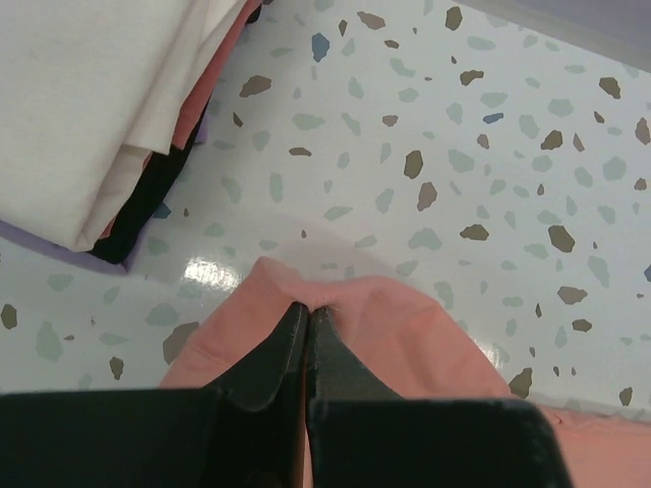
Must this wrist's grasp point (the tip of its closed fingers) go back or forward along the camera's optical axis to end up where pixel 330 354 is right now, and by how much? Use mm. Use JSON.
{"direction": "back", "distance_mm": 54}

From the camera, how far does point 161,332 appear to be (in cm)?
22.6

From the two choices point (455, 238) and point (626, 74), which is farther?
point (626, 74)

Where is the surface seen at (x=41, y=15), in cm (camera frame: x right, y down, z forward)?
(-10.9, -8.7, 14.7)

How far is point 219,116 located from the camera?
0.252 metres

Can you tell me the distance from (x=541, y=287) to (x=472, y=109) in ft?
0.425

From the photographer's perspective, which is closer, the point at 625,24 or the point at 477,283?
the point at 477,283

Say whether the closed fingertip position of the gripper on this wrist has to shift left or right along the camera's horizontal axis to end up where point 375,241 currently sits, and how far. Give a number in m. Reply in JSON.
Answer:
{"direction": "right", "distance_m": 0.036}

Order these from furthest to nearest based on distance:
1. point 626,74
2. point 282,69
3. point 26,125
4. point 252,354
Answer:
point 626,74
point 282,69
point 26,125
point 252,354

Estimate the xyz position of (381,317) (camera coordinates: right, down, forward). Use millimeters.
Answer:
(29, 41, 233)

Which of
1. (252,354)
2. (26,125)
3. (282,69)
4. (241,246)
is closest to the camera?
(252,354)

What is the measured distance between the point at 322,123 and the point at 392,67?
0.065m

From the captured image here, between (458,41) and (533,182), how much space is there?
0.115 m

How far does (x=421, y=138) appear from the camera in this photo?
266mm

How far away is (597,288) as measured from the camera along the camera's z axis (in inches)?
10.34

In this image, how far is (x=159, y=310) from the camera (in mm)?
228

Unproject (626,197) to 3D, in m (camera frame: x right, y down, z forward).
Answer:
(0.208, -0.035, 0.277)

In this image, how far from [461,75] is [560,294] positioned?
6.47 inches

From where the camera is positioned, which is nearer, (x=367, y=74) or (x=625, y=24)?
(x=367, y=74)

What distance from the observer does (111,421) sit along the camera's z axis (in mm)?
32

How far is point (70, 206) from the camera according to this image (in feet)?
0.484

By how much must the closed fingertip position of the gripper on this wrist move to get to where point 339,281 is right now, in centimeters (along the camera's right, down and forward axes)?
(1.3, -0.4, 9.4)

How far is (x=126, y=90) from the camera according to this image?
0.498ft

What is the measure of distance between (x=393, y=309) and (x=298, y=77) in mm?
163

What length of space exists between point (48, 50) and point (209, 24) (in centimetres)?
6.4

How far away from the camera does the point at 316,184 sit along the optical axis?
0.827 ft

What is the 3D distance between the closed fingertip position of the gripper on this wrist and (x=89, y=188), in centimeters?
9.6
